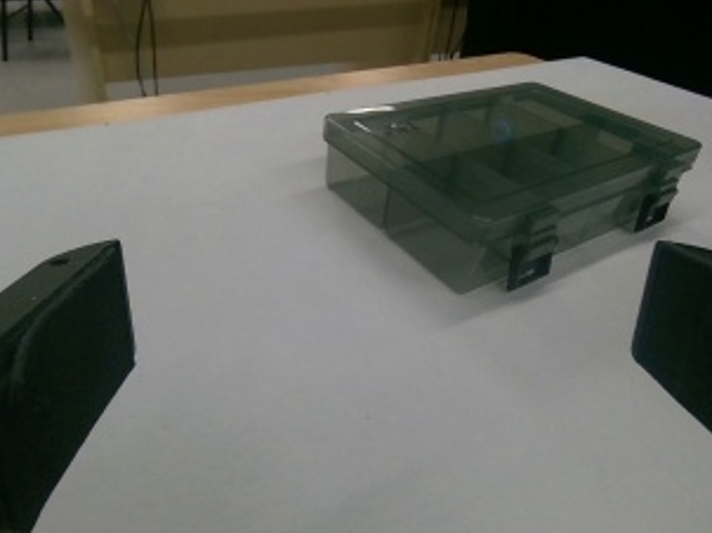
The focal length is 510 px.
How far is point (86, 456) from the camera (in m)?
0.17
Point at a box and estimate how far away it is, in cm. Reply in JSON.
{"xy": [571, 170], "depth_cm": 28.5}
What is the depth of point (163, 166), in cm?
34.2
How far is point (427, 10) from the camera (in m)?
1.84
